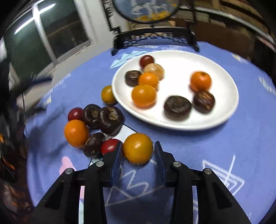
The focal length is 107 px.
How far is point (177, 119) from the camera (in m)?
0.139
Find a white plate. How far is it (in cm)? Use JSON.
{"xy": [229, 110], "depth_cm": 11.1}
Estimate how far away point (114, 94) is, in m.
0.165
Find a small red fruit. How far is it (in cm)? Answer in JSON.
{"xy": [110, 146], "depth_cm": 12.5}
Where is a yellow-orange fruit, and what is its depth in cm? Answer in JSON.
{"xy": [138, 148], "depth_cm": 11.1}
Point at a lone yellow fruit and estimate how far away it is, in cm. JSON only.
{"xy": [107, 95], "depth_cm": 18.8}
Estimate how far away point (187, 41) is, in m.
0.361
